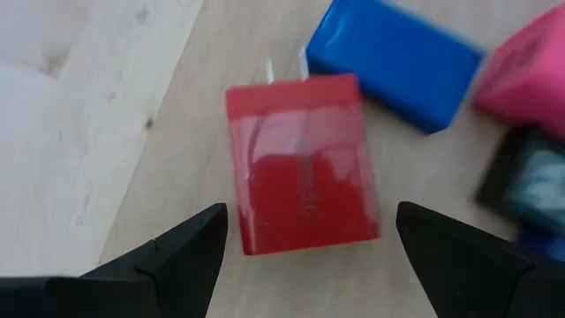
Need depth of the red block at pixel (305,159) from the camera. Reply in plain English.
The red block at pixel (305,159) sits 98mm from the camera.
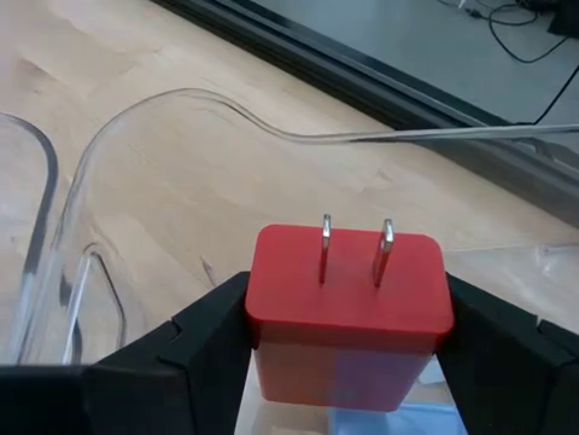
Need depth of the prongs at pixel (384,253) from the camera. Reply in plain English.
The prongs at pixel (384,253) sits 82mm from the camera.
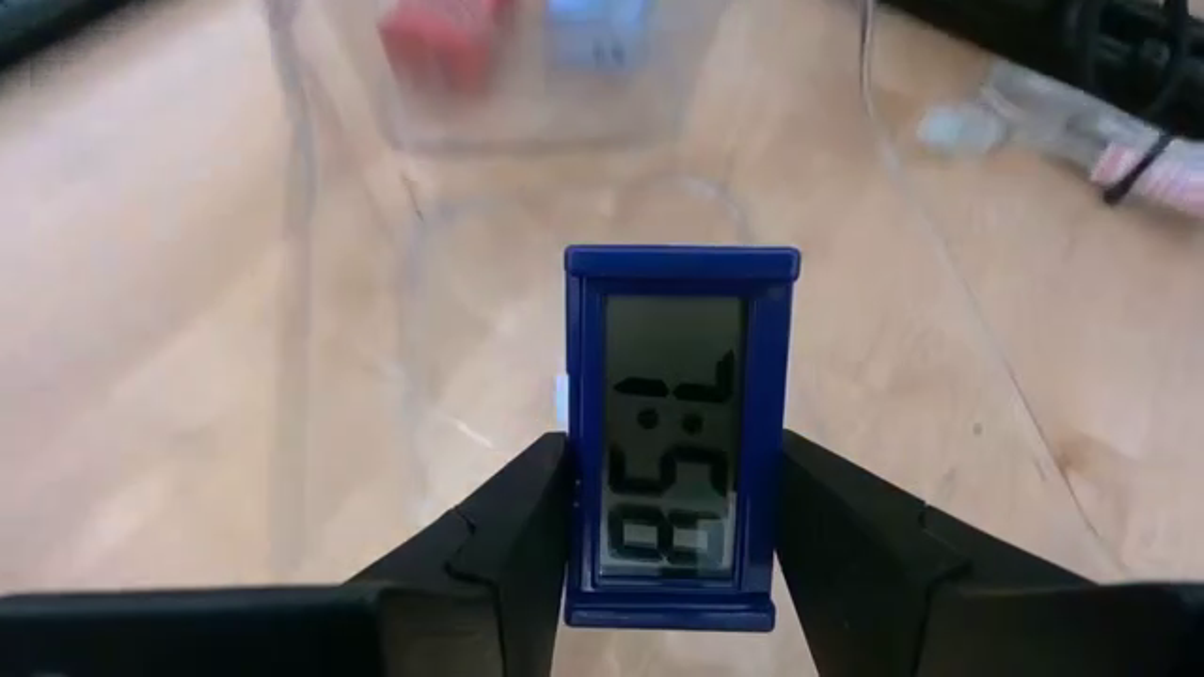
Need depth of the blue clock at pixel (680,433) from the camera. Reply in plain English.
The blue clock at pixel (680,433) sits 97mm from the camera.
